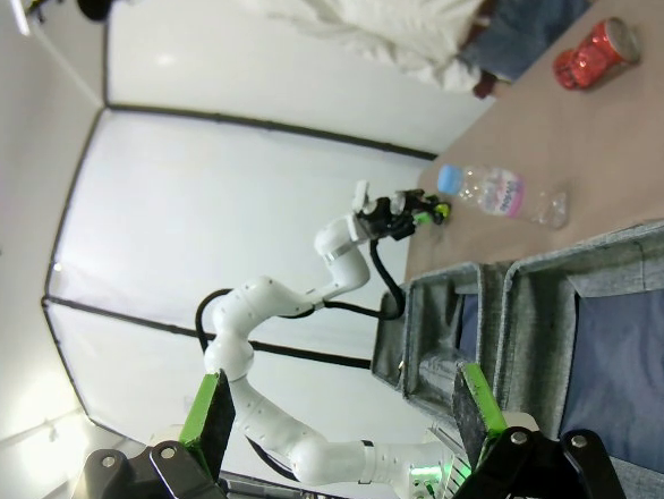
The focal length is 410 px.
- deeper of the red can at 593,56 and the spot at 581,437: the red can at 593,56
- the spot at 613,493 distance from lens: 65 millimeters
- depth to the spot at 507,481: 77 millimeters
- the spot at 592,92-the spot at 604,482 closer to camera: the spot at 604,482
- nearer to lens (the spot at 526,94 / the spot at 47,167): the spot at 526,94
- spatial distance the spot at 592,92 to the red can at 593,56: 76 millimeters
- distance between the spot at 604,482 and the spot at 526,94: 659 millimeters
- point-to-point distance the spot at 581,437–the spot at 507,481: 28 millimeters
